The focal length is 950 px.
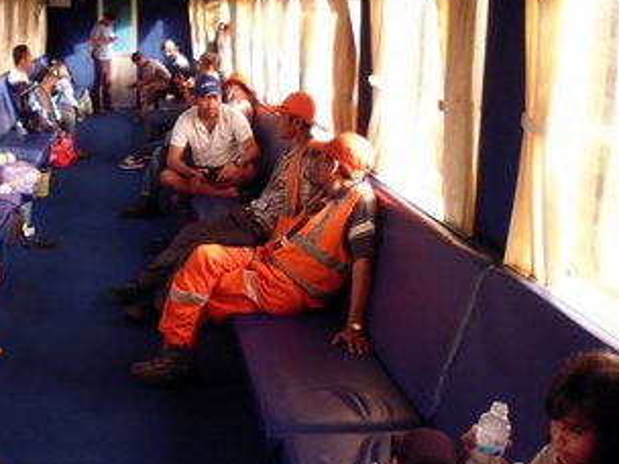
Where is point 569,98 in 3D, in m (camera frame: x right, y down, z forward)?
(0.94, -0.48, 3.60)

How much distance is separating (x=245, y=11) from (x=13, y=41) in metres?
6.23

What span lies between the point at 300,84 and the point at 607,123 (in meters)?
5.94

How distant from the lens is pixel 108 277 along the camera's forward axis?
24.4ft

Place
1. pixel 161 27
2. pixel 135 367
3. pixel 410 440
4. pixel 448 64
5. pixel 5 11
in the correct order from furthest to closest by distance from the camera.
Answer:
pixel 161 27 > pixel 5 11 > pixel 135 367 > pixel 448 64 > pixel 410 440

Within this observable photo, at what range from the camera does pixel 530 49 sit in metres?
3.62

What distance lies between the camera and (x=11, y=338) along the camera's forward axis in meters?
5.90

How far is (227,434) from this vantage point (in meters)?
4.75

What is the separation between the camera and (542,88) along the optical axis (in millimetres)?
3529

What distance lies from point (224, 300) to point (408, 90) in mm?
1991

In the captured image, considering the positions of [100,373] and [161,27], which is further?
[161,27]

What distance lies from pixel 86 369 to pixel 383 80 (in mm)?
2515

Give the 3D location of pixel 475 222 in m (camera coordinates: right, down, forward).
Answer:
(0.76, -0.04, 4.51)

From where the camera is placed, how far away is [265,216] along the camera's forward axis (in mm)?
6276

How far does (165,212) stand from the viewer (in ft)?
32.1

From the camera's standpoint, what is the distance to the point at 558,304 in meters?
3.19

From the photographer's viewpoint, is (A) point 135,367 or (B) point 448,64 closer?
(B) point 448,64

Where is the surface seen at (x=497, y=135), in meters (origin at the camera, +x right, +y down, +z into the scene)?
(0.82, -0.42, 4.30)

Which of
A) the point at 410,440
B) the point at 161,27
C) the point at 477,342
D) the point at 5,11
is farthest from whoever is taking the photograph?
the point at 161,27

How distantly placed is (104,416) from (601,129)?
2.79 metres

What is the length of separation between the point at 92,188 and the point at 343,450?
27.4 feet

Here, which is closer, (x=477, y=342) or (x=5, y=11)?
(x=477, y=342)

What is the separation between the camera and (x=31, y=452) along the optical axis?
440 cm
